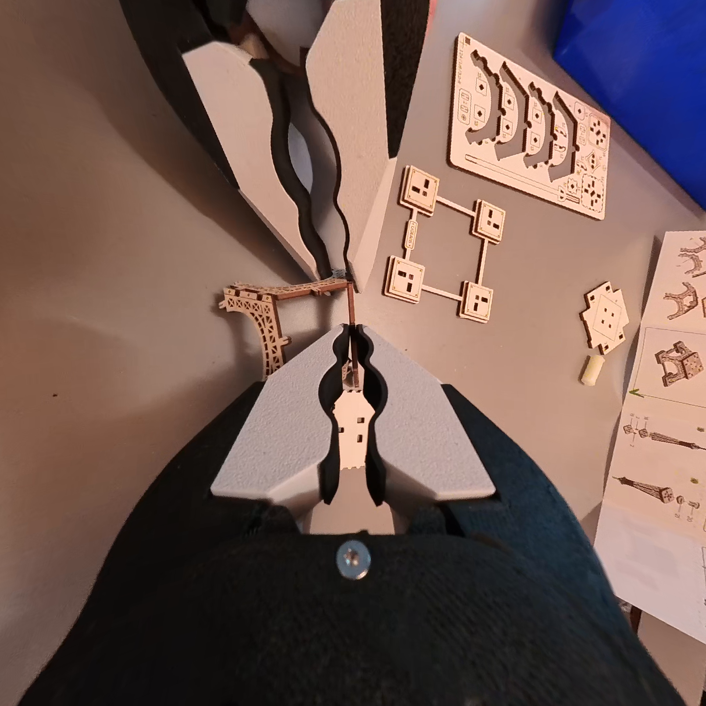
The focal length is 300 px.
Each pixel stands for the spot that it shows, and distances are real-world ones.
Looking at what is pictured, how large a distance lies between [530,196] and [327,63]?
200mm

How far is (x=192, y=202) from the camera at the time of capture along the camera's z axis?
0.478 ft

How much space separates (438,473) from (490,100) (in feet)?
0.856

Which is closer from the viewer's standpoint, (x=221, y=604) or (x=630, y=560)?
(x=221, y=604)

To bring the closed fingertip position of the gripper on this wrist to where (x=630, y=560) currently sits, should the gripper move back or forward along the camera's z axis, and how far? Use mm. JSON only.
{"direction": "forward", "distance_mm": 65}

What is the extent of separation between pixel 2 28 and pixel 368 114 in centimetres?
15.7

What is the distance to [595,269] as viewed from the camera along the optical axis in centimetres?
25.8

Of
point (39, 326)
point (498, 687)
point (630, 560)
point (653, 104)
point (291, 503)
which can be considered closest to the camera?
point (498, 687)

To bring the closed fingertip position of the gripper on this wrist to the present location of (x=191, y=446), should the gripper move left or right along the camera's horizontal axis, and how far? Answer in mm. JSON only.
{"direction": "left", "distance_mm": 40}

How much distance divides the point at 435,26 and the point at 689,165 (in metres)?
0.279

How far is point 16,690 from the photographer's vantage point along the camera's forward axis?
12.4 centimetres

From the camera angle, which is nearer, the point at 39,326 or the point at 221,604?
the point at 221,604

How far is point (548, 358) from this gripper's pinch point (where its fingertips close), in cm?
18.0

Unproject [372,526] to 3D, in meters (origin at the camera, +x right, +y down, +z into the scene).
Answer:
(0.012, 0.108, 0.184)

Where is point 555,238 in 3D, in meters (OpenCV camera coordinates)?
(0.164, -0.092, 0.239)

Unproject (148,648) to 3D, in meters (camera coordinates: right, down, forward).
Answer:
(-0.028, 0.040, 0.040)

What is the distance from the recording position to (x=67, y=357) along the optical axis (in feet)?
0.423

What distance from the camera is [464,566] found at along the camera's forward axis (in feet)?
0.160

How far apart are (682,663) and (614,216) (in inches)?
18.75

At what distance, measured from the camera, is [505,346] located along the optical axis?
221 millimetres

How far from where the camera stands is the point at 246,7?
0.103 metres

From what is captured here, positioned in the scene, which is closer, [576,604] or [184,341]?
[576,604]

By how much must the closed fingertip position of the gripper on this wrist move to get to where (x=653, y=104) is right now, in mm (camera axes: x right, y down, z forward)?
(244, -188, 88)

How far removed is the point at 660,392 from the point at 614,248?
13.4 centimetres

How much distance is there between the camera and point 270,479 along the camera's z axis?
6.6 cm

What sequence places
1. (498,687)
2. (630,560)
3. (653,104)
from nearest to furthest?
(498,687) < (630,560) < (653,104)

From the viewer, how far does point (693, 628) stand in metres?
0.180
